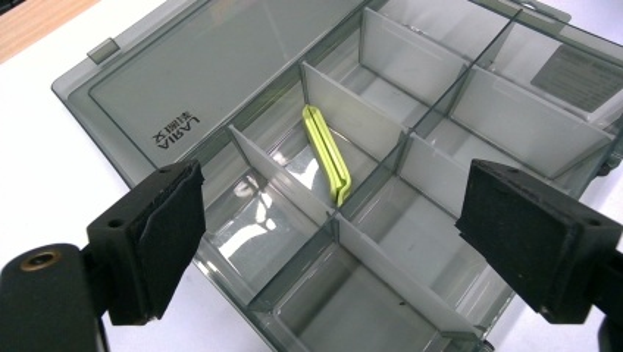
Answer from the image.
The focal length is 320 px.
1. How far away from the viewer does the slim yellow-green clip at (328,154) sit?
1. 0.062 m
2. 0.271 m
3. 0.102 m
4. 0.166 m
4
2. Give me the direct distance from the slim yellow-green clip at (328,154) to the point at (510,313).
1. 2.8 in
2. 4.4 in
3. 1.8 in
2
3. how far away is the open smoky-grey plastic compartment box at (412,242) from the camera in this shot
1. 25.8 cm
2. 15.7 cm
2
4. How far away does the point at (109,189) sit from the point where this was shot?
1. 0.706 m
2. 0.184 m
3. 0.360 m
2
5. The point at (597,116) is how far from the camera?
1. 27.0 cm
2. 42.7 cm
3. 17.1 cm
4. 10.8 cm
3
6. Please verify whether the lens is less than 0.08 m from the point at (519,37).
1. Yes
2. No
2
